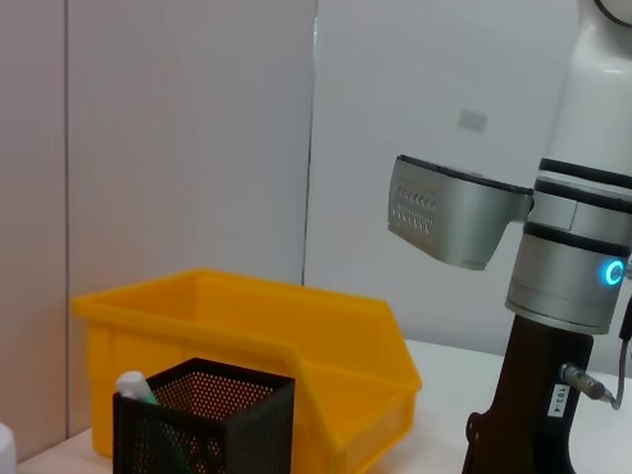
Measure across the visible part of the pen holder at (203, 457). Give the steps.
Real size ≈ 9.6 cm
Edge pixels: (113, 453), (290, 453)
Apparent size = 290 − 113 = 177 px
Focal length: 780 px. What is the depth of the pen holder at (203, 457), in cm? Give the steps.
Depth = focal length × real size / apparent size = 780 × 9.6 / 177 = 42.3 cm
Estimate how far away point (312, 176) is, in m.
0.942
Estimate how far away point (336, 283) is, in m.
0.958
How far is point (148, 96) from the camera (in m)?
0.638
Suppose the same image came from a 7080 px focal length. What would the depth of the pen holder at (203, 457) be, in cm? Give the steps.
Depth = focal length × real size / apparent size = 7080 × 9.6 / 177 = 384.0 cm
